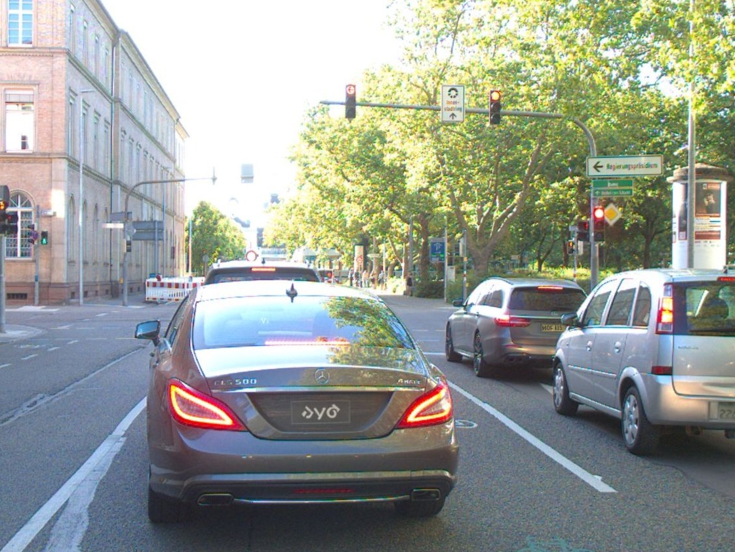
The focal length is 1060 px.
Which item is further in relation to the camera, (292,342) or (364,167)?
(364,167)

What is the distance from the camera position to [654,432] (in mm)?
9373

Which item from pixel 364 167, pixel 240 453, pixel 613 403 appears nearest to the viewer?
pixel 240 453

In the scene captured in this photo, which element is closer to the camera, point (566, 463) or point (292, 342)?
point (292, 342)

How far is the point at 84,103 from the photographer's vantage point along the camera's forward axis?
156 ft

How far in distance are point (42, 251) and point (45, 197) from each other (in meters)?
2.15

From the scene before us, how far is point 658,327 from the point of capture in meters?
9.38

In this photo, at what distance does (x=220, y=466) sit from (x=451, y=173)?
50.2 m

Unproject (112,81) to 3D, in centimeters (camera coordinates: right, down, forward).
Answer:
(-1355, -980, 5540)

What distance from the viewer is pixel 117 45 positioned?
5578 centimetres

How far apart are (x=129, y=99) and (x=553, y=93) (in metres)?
25.8

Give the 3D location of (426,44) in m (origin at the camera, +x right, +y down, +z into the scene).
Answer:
(2.72, -10.26, 49.54)

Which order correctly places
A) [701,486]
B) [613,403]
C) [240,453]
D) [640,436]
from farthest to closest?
1. [613,403]
2. [640,436]
3. [701,486]
4. [240,453]

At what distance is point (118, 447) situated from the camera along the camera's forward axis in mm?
9342

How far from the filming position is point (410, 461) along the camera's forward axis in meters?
5.64

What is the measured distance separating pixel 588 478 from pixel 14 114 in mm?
39705

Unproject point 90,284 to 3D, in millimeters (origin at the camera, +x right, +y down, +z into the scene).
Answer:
(-12953, 381, 48873)

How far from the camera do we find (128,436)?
391 inches

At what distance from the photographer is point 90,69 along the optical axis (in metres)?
49.3

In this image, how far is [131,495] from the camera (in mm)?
7279

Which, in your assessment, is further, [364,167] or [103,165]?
[364,167]

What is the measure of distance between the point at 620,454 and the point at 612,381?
1.11 meters

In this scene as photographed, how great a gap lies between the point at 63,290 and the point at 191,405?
129 feet
